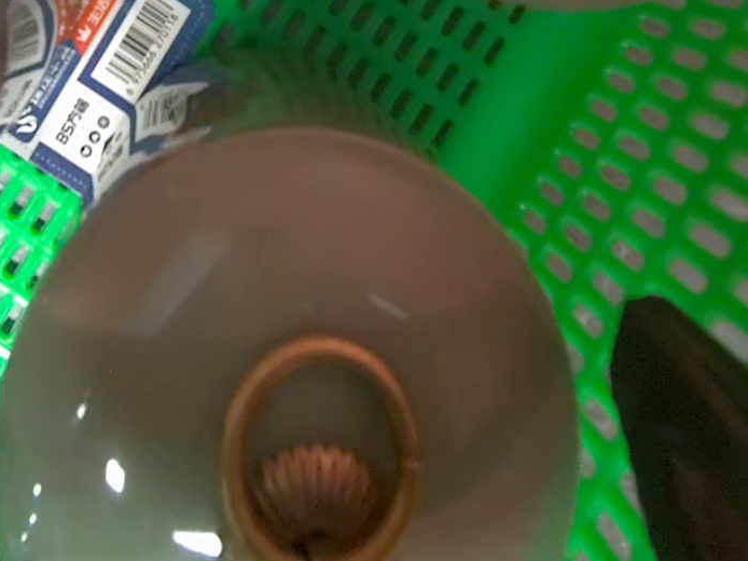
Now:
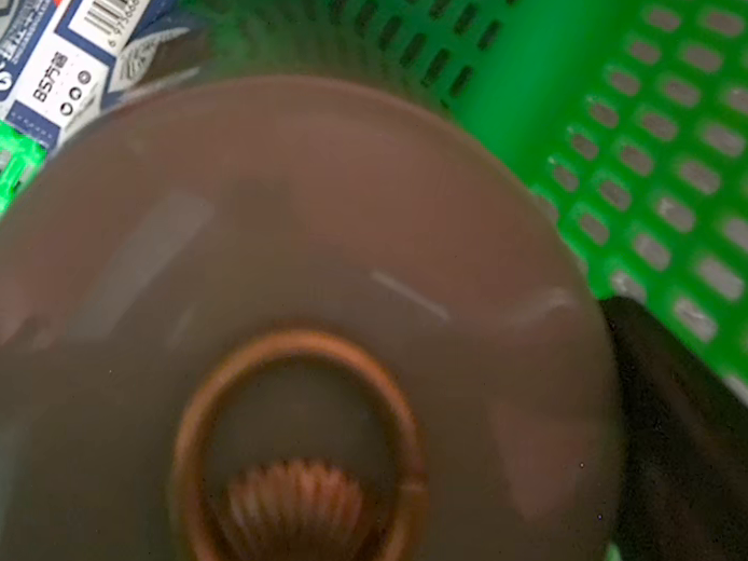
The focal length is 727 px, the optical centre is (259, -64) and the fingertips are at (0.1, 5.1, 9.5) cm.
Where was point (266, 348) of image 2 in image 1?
[297, 350]
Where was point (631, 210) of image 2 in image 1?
[591, 252]
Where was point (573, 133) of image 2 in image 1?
[543, 182]
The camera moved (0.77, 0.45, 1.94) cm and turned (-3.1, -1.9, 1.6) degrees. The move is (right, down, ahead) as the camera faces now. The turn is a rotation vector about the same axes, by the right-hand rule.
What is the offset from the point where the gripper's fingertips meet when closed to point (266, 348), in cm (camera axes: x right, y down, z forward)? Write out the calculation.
Match in image 1: (297, 350)
Lens distortion: small
Without the rotation = (297, 350) rotated by (3.1, 1.9, -1.6) degrees = (331, 299)
Parallax in x = 331 - 266 = 65 px
Pixels from centre = 331 - 259 = 72 px
Depth = (focal length * move right - pixels from centre * move ahead) / parallax = (727 * 0.77 - 72 * 1.94) / 65 = (559.79 - 139.68) / 65 = 420.11 / 65 = 6.5 cm
Right of the camera: about 0.1 cm
Down from the camera: about 3.4 cm
From the fingertips = (right, down, depth) - fingertips = (0.1, 3.4, 6.5) - (0.1, 5.1, 9.5) = (0.0, -1.7, -3.0) cm
Is that point where the fingertips would close? no
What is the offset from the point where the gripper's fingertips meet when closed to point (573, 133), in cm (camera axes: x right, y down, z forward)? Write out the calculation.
Match in image 1: (543, 182)
Lens distortion: small
Without the rotation = (543, 182) rotated by (3.1, 1.9, -1.6) degrees = (572, 134)
Parallax in x = 572 - 573 = -1 px, too small to triangulate
Depth by eye: about 15.3 cm
Right of the camera: about 6.6 cm
Down from the camera: about 3.9 cm
From the fingertips = (right, down, depth) - fingertips = (6.6, 3.9, 15.3) - (0.1, 5.1, 9.5) = (6.5, -1.2, 5.8) cm
Is that point where the fingertips would close? no
